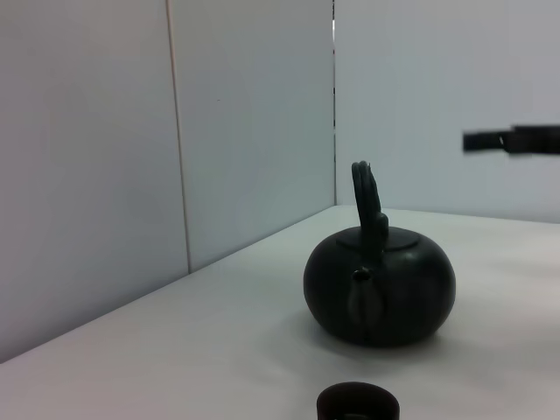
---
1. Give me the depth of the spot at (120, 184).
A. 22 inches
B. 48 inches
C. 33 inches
A
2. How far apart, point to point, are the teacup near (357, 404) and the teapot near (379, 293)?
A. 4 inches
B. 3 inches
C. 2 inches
A
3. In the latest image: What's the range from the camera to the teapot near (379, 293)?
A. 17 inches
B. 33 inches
A
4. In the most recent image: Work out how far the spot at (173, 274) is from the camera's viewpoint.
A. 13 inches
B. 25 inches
B
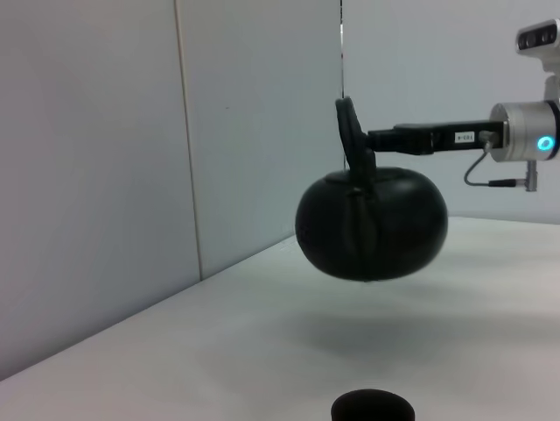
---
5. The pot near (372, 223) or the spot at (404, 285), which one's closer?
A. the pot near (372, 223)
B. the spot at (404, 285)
A
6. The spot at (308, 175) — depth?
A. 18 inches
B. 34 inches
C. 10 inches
B
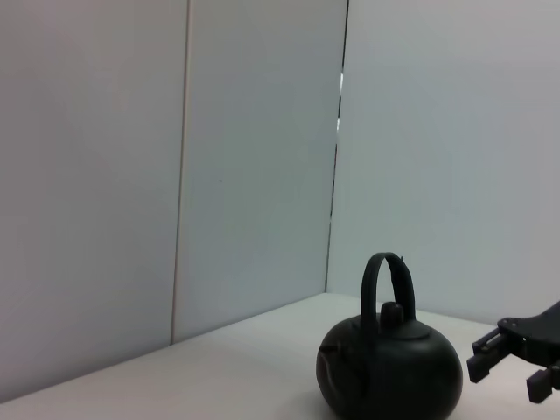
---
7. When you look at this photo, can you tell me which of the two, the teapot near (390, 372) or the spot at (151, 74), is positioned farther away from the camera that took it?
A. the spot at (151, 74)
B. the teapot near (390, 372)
A
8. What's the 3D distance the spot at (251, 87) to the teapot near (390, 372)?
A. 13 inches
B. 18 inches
B
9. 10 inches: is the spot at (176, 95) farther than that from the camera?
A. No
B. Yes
B
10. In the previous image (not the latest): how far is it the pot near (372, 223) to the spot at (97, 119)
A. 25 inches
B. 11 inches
B
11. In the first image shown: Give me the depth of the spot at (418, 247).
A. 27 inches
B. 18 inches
B
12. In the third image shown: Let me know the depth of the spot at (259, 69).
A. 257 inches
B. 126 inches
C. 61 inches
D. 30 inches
D
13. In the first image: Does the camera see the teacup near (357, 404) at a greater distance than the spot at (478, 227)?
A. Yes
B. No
B
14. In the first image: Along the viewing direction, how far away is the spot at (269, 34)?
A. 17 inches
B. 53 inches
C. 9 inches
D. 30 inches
D
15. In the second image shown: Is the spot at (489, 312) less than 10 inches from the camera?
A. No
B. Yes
A
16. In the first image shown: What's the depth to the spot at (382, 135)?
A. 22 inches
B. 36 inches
B
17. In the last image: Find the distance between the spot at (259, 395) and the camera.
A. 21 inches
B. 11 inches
A
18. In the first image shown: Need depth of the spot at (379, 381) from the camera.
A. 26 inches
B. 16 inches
B
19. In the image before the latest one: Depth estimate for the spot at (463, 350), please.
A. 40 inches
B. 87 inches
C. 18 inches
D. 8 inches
C
